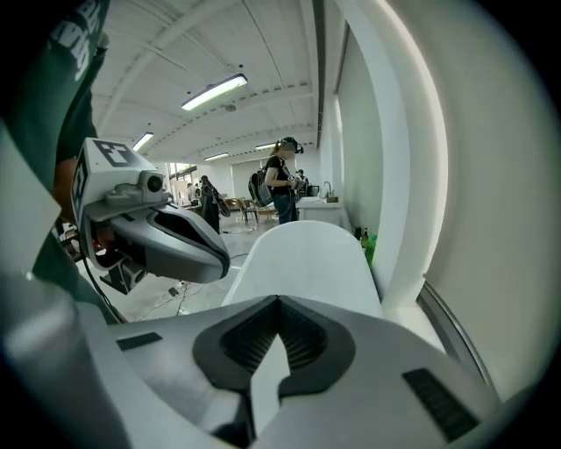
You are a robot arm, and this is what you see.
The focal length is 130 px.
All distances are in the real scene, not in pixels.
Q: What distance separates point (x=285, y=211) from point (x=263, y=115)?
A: ~2.46 m.
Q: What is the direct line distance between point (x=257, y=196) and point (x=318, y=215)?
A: ~0.66 m.
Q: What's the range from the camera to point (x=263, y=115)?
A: ~2.31 m.
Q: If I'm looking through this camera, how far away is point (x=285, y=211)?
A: ~1.39 m.
